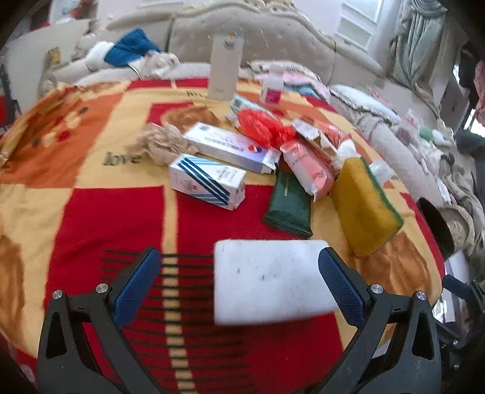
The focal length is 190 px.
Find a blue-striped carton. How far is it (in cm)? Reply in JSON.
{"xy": [206, 182], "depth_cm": 16.7}
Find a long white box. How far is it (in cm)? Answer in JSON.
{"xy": [227, 145], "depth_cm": 22.3}
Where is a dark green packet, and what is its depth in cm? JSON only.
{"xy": [289, 206], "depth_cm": 18.3}
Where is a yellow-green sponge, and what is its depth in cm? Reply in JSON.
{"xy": [364, 206], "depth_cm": 15.0}
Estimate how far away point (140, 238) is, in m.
0.14
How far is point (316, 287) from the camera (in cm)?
10.7
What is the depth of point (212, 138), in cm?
22.8
